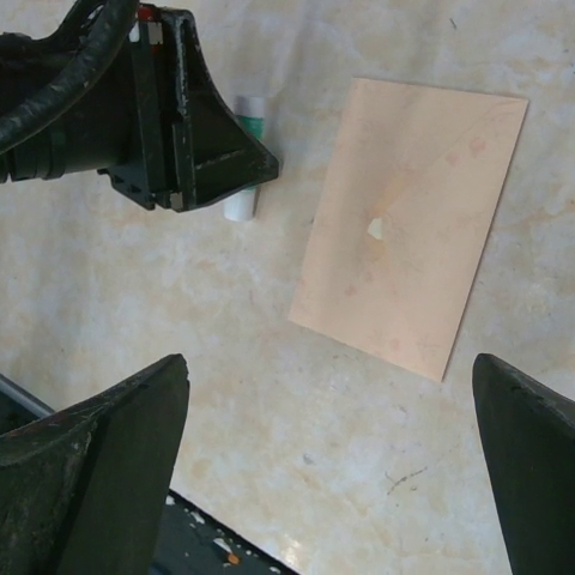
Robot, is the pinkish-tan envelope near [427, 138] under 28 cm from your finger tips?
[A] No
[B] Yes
[B]
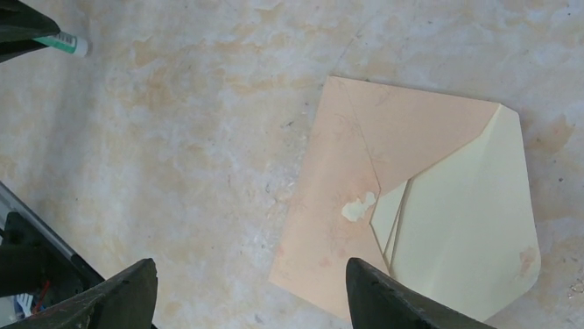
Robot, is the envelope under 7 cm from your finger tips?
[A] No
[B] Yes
[A]
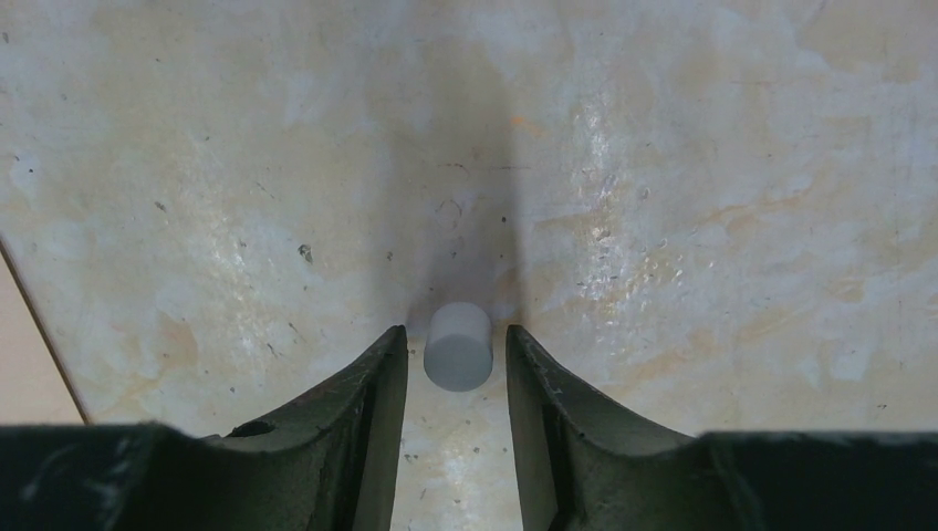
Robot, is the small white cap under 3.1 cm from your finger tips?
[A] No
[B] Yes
[B]
